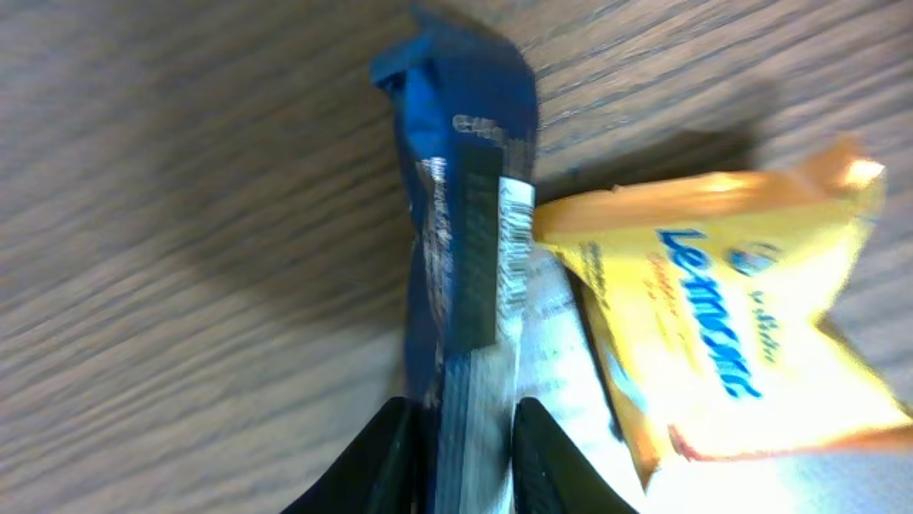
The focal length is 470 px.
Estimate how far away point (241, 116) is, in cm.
10.8
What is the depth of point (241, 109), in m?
0.108
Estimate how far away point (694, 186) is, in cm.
9.7
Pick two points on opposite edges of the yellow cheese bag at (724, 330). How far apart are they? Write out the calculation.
Actual span: about 6.3 cm
Edges: (704, 174), (741, 456)
Span in pixels = sqrt((741 - 704)^2 + (456 - 174)^2) = 284 px
